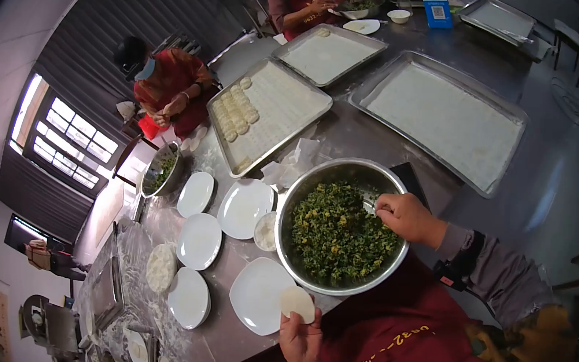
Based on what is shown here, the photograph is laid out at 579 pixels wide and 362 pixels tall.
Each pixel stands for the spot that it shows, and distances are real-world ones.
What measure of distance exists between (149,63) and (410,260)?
119.2cm

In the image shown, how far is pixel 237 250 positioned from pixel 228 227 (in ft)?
0.242

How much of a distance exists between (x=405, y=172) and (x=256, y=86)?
2.375 feet

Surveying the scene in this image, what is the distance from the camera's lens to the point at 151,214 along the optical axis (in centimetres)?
87.5

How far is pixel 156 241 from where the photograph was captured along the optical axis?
775 millimetres

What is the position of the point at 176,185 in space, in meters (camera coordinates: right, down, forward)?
(-0.468, 0.019, 0.851)

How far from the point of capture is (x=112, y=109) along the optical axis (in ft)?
8.263

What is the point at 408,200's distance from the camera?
0.311 metres

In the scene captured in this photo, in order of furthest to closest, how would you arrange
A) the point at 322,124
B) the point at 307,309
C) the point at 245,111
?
the point at 245,111 → the point at 322,124 → the point at 307,309

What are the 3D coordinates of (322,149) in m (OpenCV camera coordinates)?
(0.093, -0.089, 0.632)

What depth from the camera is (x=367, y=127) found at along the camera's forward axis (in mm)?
596

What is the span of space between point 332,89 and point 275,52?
1.420ft

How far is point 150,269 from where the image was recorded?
0.642 metres

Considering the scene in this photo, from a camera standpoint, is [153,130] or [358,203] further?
[153,130]

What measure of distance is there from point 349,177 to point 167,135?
2.510 metres

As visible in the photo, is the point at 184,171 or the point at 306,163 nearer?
the point at 306,163

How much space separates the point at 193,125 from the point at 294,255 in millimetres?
835

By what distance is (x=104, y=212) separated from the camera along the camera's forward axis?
226.3cm

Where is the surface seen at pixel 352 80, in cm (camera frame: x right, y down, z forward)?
(21.7, -34.8, 70.4)

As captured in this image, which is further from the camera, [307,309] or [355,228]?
[355,228]

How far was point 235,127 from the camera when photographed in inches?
32.39

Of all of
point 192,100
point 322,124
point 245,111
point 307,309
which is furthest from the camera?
point 192,100

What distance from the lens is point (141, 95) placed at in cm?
91.3
